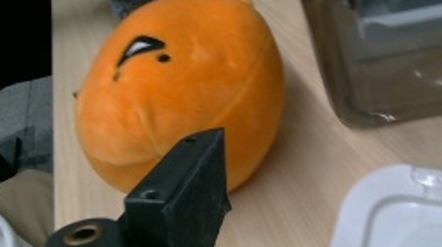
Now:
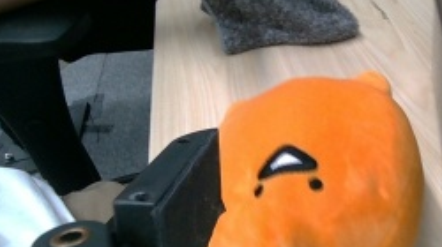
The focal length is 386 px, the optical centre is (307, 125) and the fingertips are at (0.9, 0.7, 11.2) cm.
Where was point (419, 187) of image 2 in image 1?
[273, 64]
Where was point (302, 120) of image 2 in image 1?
[153, 18]
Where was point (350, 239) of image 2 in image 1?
[200, 96]
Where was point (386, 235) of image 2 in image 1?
[236, 94]
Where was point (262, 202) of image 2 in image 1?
[120, 82]
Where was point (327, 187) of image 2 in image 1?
[175, 59]
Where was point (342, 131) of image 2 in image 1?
[190, 21]
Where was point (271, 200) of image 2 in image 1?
[126, 77]
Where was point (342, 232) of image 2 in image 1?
[190, 90]
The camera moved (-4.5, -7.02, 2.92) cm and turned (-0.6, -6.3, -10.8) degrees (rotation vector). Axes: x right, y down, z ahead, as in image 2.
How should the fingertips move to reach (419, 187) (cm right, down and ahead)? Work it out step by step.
In image 1: (273, 64)
Lens distortion: small
Without the rotation = (273, 64) rotated by (0.6, 6.3, 10.8) degrees = (328, 59)
Disparity in y = 59 - 187 = -128 px
Pixels from centre = 59 - 125 = -66 px
Depth = (focal length * move down - pixels from centre * move ahead) / disparity = (386 * (-7.02) - (-66) * 2.92) / (-128) = (-2709.72 - (-192.72)) / (-128) = -2517 / (-128) = 19.7 cm
Right of the camera = (x - centre x) * depth / focal length = (419 - 307) * 19.7 / 386 = 5.7 cm
Down from the camera = (y - centre y) * depth / focal length = (187 - 125) * 19.7 / 386 = 3.2 cm
From the fingertips = (right, down, depth) - fingertips = (5.7, 3.2, 19.7) - (0.9, 0.7, 11.2) = (4.8, 2.5, 8.5) cm
Is that point where the fingertips would close? no
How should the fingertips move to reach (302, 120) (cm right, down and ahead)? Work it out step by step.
In image 1: (153, 18)
Lens distortion: small
Without the rotation = (153, 18) rotated by (0.6, 6.3, 10.8) degrees = (222, -5)
Disparity in y = -5 - 120 = -125 px
Pixels from centre = -5 - 125 = -130 px
Depth = (focal length * move down - pixels from centre * move ahead) / disparity = (386 * (-7.02) - (-130) * 2.92) / (-125) = (-2709.72 - (-379.6)) / (-125) = -2330.12 / (-125) = 18.6 cm
Right of the camera = (x - centre x) * depth / focal length = (302 - 307) * 18.6 / 386 = -0.2 cm
Down from the camera = (y - centre y) * depth / focal length = (120 - 125) * 18.6 / 386 = -0.2 cm
From the fingertips = (right, down, depth) - fingertips = (-0.2, -0.2, 18.6) - (0.9, 0.7, 11.2) = (-1.1, -0.9, 7.4) cm
Is that point where the fingertips would close? no
